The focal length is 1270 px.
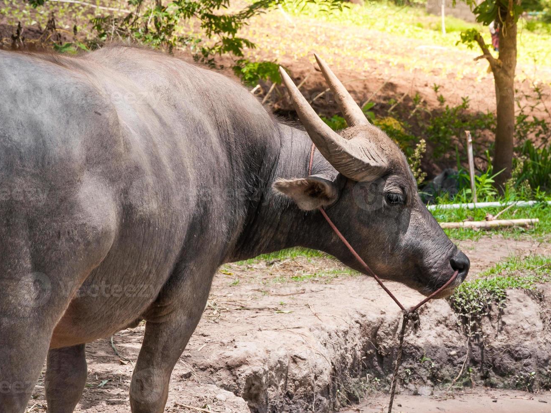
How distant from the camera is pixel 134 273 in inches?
194

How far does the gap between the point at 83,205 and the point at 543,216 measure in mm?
12730

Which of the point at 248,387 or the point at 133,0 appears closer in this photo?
the point at 248,387

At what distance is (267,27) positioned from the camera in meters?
28.3

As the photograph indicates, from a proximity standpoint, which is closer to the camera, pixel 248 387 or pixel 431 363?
pixel 248 387

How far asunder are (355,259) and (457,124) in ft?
45.2

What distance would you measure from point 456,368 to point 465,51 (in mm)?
21708

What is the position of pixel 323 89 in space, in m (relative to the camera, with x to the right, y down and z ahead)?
(0.79, -1.94, 21.02)

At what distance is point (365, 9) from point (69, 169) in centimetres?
3569

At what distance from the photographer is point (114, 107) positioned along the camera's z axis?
186 inches

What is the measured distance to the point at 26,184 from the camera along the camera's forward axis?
154 inches

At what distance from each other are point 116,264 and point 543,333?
708cm

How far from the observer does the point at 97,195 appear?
4.23 metres

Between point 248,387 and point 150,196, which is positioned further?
point 248,387

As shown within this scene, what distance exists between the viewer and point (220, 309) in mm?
10489

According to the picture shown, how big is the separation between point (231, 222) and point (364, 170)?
741 millimetres

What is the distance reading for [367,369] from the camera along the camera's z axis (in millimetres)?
10719

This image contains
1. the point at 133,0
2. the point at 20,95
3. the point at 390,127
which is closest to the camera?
the point at 20,95

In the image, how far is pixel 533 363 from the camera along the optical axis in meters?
11.2

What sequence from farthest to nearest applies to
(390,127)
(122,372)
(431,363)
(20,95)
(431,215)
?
(390,127)
(431,363)
(122,372)
(431,215)
(20,95)

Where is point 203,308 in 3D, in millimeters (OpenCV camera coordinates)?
(-337, 475, 5957)

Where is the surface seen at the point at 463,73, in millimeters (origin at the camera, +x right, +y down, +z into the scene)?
(3881, -2743, 26337)

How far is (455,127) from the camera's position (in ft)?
67.0
